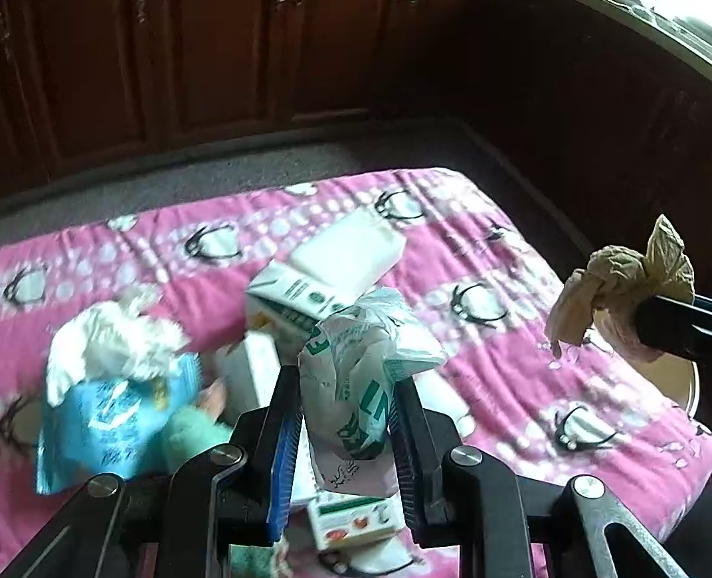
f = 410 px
How much distance lies between the white-green plastic bag at (x=362, y=372) and the spot at (x=592, y=268), point to point (millimeters)? Tell me briefly. If something is missing from the image, reply "absent".
=> Somewhere around 96 millimetres.
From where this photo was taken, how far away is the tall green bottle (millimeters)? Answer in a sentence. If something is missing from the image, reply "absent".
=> absent
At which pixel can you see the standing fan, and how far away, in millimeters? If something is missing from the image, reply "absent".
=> absent
